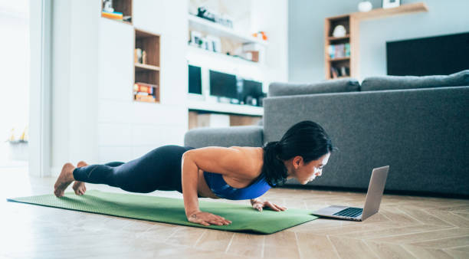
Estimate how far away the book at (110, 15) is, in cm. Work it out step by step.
Edges: (101, 14), (122, 17)
True size: about 23.6 cm
Size in pixels = sqrt((122 - 101)^2 + (17 - 14)^2) = 21 px
Focal length: about 380 px
Depth = focal length * true size / size in pixels = 380 * 23.6 / 21 = 427.0 cm
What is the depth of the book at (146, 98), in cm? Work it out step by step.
Edges: (134, 97), (155, 99)
True size: about 25.5 cm
Size in pixels = sqrt((155 - 134)^2 + (99 - 97)^2) = 21 px
Depth = focal length * true size / size in pixels = 380 * 25.5 / 21 = 461.4 cm
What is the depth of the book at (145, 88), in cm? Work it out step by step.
Edges: (133, 85), (157, 89)
True size: about 28.4 cm
Size in pixels = sqrt((157 - 133)^2 + (89 - 85)^2) = 24 px
Depth = focal length * true size / size in pixels = 380 * 28.4 / 24 = 449.7 cm
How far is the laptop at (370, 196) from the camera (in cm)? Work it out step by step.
Edges: (318, 216), (389, 165)
True size: about 43.8 cm
Size in pixels = sqrt((389 - 318)^2 + (216 - 165)^2) = 87 px
Depth = focal length * true size / size in pixels = 380 * 43.8 / 87 = 191.3 cm
